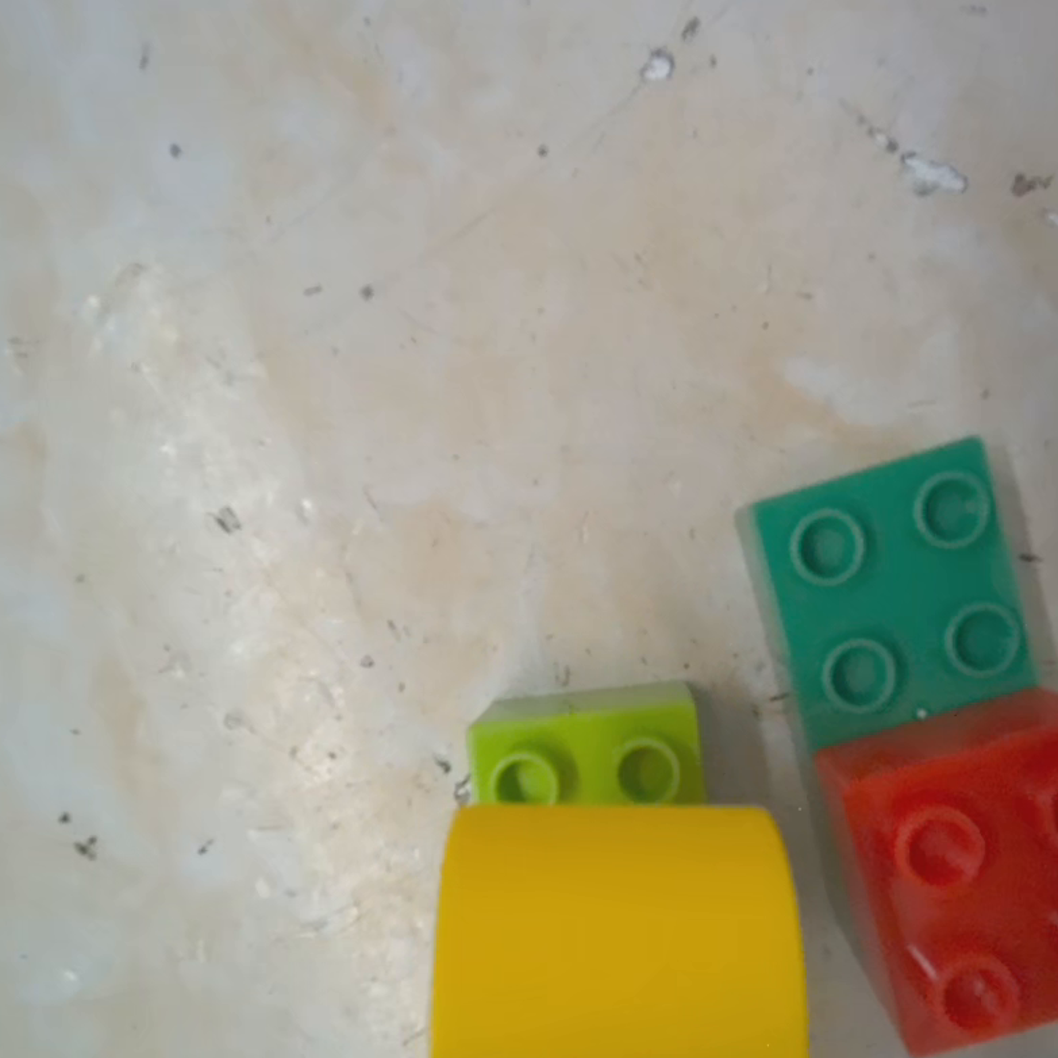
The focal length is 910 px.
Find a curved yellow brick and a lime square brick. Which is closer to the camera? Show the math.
Curved yellow brick: at (622, 972), depth ≈ 7.2 cm
Lime square brick: at (588, 749), depth ≈ 12.0 cm
Depths: 7.2 < 12.0
Closer: curved yellow brick
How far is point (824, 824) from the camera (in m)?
0.13
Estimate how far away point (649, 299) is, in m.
0.14
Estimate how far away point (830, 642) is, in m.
0.12
